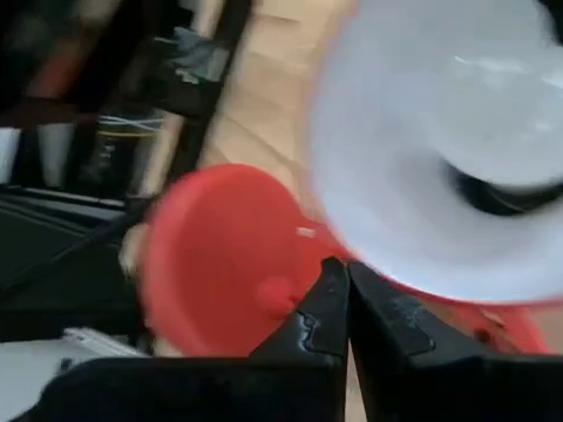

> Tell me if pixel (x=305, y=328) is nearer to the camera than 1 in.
No.
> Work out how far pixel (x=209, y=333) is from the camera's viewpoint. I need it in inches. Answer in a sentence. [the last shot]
Along the camera's viewing axis, pixel (x=209, y=333) is 8.7 in out.
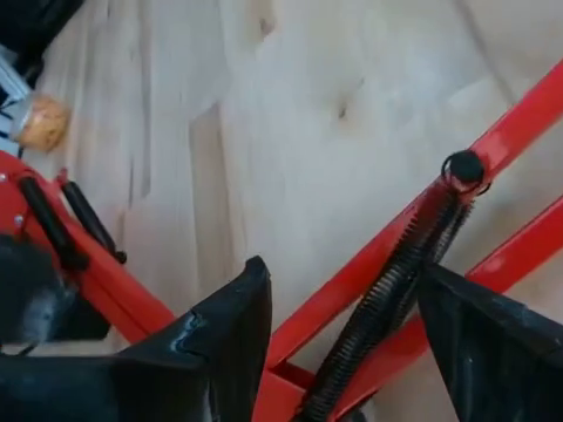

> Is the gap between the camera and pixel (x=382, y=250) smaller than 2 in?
No.
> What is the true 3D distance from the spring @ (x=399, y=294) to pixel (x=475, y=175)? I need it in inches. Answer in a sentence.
In the real scene, the spring @ (x=399, y=294) and pixel (x=475, y=175) are separated by 1.5 in, point to point.
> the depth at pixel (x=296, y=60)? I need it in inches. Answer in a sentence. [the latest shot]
The z-distance from the camera to pixel (x=296, y=60) is 8.6 in.
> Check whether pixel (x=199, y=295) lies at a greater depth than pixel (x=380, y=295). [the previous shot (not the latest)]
Yes.
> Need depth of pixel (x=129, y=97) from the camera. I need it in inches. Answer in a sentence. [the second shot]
The distance between the camera and pixel (x=129, y=97) comes out to 13.9 in.
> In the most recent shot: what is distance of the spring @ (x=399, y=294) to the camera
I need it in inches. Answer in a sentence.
The distance from the camera to the spring @ (x=399, y=294) is 4.1 in.
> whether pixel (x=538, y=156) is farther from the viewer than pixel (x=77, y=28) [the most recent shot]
No.
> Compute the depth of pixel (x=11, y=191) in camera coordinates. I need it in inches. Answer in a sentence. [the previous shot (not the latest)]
Seen from the camera, pixel (x=11, y=191) lies at a depth of 105.7 in.
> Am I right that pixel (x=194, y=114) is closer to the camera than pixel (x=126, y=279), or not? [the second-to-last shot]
Yes.
